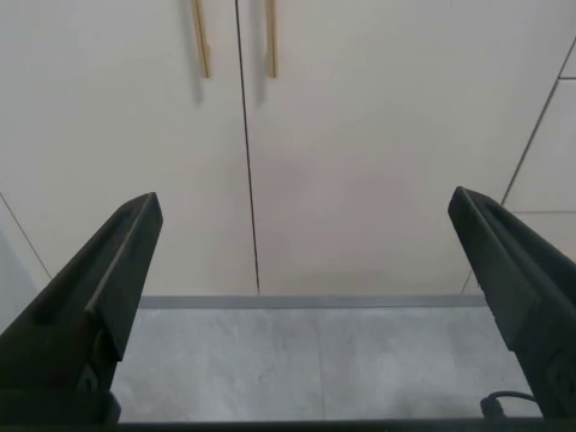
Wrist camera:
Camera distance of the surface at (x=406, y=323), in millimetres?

About 797 mm.

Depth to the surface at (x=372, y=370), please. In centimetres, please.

Depth: 72.4 cm.

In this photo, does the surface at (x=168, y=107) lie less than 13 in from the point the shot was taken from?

no

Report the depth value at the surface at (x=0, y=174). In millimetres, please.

The depth is 531 mm.

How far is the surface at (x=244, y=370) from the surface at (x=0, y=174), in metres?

Estimated: 0.508 m.

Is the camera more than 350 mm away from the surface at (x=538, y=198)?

yes

